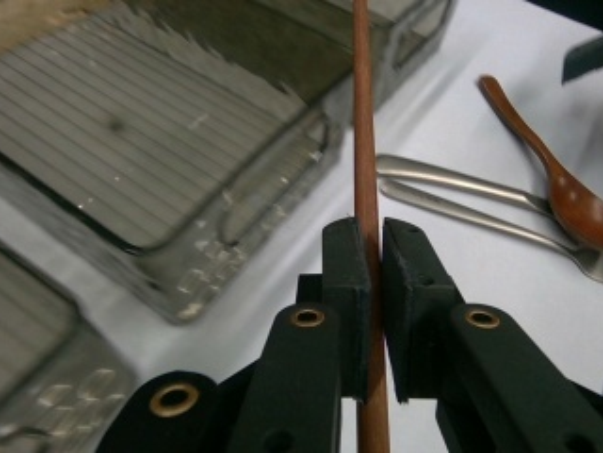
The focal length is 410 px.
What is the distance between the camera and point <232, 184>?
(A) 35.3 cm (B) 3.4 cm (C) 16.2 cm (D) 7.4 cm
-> C
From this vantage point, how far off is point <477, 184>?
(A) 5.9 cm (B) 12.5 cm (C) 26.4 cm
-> C
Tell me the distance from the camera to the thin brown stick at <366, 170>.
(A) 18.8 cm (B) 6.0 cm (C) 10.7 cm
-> C
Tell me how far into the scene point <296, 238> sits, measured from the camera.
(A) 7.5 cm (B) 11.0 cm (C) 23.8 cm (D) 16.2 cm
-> C
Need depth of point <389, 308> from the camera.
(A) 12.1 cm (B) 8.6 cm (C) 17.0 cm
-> B
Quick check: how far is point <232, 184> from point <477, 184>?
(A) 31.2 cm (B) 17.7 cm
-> B
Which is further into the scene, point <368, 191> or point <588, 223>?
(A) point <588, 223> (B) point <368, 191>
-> A
